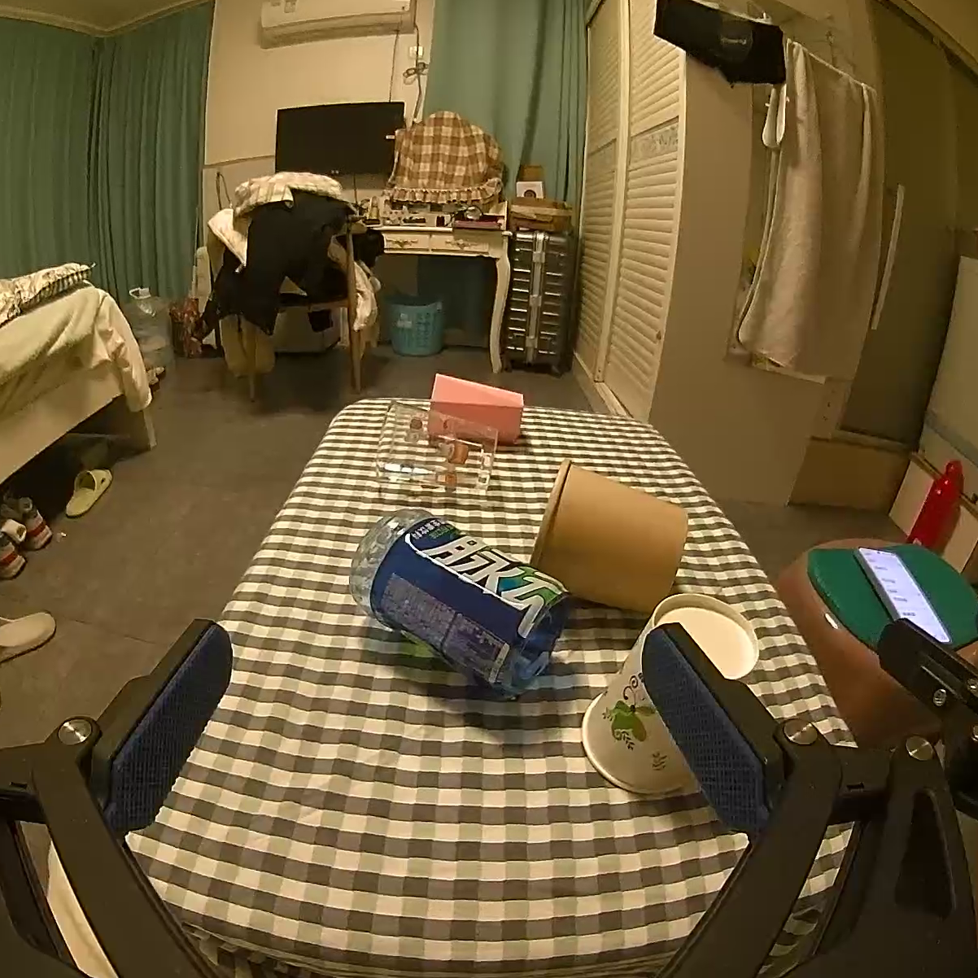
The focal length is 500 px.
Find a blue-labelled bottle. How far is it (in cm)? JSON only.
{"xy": [464, 602], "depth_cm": 23.3}
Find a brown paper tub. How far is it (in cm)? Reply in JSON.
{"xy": [606, 545], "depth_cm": 27.5}
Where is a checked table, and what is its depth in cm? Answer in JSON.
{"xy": [374, 805], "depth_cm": 18.8}
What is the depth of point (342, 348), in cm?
262.3
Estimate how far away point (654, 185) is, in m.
1.344
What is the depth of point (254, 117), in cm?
223.2
